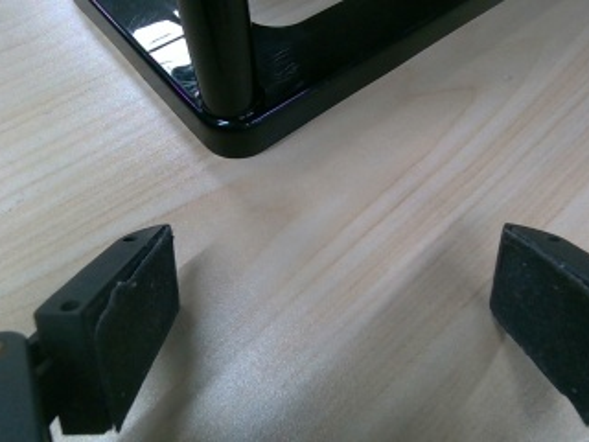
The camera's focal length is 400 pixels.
The surface at (x=584, y=314) has a depth from the camera of 2.6 in.
The distance between the lens and the surface at (x=540, y=315) is 3.0 in.
Looking at the surface at (x=448, y=308) and the surface at (x=135, y=330), the one further back is the surface at (x=448, y=308).
